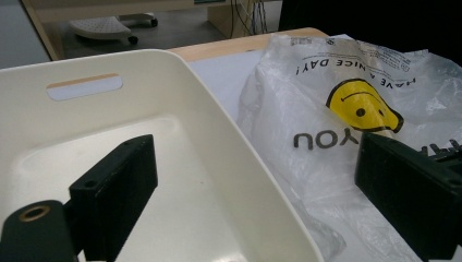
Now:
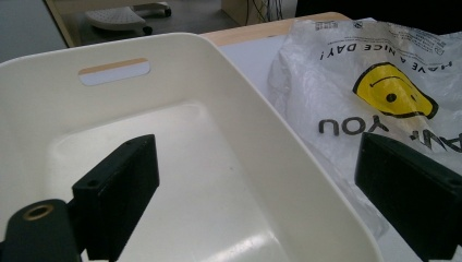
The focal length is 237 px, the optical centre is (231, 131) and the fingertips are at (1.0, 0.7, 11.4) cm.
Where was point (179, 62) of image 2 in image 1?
[151, 78]
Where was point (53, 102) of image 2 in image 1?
[20, 117]
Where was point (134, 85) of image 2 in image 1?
[106, 100]
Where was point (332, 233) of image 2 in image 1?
[290, 252]
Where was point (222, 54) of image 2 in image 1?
[192, 70]
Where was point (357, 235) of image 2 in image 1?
[309, 254]
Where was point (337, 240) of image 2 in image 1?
[294, 259]
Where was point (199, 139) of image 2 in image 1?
[172, 153]
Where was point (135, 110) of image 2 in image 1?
[108, 124]
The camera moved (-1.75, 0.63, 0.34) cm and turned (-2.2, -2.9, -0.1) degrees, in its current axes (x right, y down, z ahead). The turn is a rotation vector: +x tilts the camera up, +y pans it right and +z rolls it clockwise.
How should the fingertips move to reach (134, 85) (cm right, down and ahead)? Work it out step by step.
Same point in image 1: (106, 100)
Lens distortion: small
Corrected for the turn = (106, 100) rotated by (2.2, 2.9, 0.1) degrees = (120, 91)
Parallax in x = 120 - 134 = -14 px
Pixels from centre = 120 - 231 = -111 px
Depth = (focal length * move right - pixels from centre * move ahead) / parallax = (237 * (-1.75) - (-111) * 0.34) / (-14) = (-414.75 - (-37.74)) / (-14) = -377.01 / (-14) = 26.9 cm
Right of the camera = (x - centre x) * depth / focal length = (134 - 231) * 26.9 / 237 = -11.0 cm
Down from the camera = (y - centre y) * depth / focal length = (85 - 131) * 26.9 / 237 = -5.2 cm
Offset = (right, down, depth) - fingertips = (-11.0, -5.2, 26.9) - (1.0, 0.7, 11.4) = (-12.0, -5.9, 15.5) cm
If I closed now, would that point be between the fingertips? no
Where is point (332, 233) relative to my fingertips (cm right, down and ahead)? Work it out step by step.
Same point in image 1: (290, 252)
Lens distortion: small
Corrected for the turn = (290, 252) rotated by (2.2, 2.9, 0.1) degrees = (301, 242)
Parallax in x = 301 - 332 = -31 px
Pixels from centre = 301 - 231 = 70 px
Depth = (focal length * move right - pixels from centre * move ahead) / parallax = (237 * (-1.75) - 70 * 0.34) / (-31) = (-414.75 - 23.8) / (-31) = -438.55 / (-31) = 14.1 cm
Right of the camera = (x - centre x) * depth / focal length = (332 - 231) * 14.1 / 237 = 6.0 cm
Down from the camera = (y - centre y) * depth / focal length = (233 - 131) * 14.1 / 237 = 6.1 cm
Offset = (right, down, depth) - fingertips = (6.0, 6.1, 14.1) - (1.0, 0.7, 11.4) = (5.0, 5.4, 2.7) cm
If I closed now, would that point be between the fingertips? no
